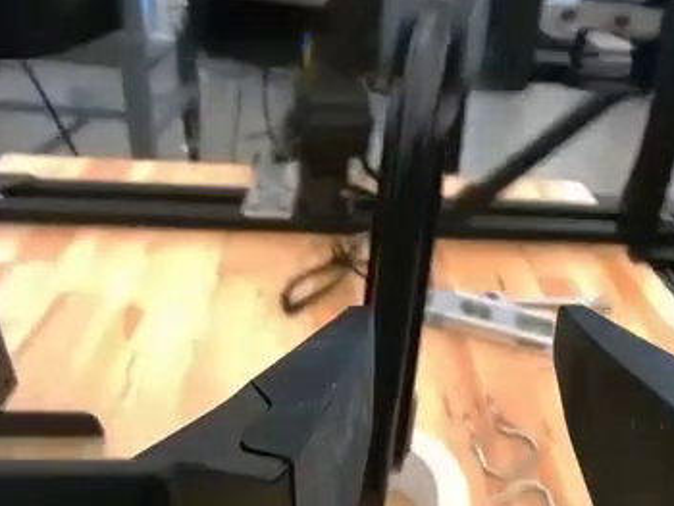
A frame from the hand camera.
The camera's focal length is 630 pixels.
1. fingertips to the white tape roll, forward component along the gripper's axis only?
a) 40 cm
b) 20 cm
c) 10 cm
b) 20 cm
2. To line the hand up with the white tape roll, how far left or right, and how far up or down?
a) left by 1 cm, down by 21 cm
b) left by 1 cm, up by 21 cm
a) left by 1 cm, down by 21 cm
